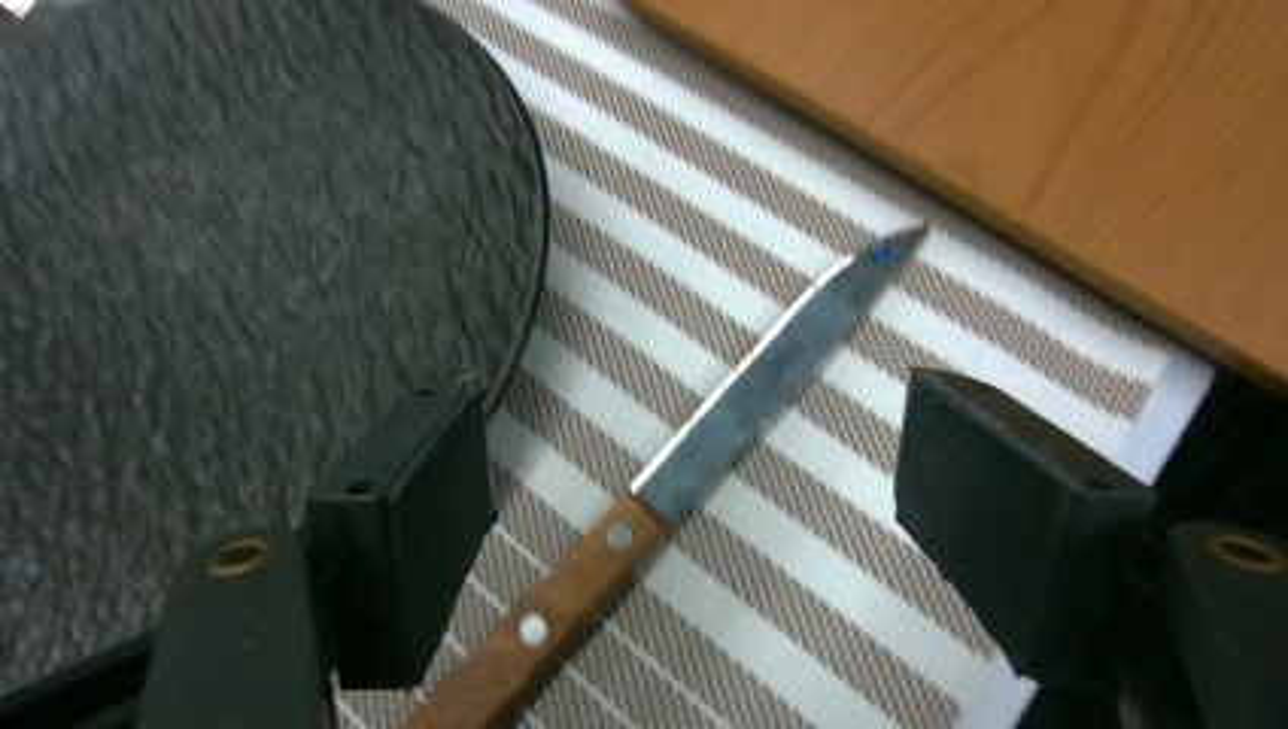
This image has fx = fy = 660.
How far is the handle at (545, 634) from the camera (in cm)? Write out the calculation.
Actual size ≈ 1.5 cm
Endpoints: (518, 607), (563, 652)
Size in pixels = √((563 - 518)² + (652 - 607)²) = 64 px
Distance from the camera = focal length · actual size / size in pixels = 660 · 1.5 / 64 = 15.5 cm
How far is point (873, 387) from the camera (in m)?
0.17
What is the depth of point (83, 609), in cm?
15.2
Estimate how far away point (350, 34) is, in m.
0.21
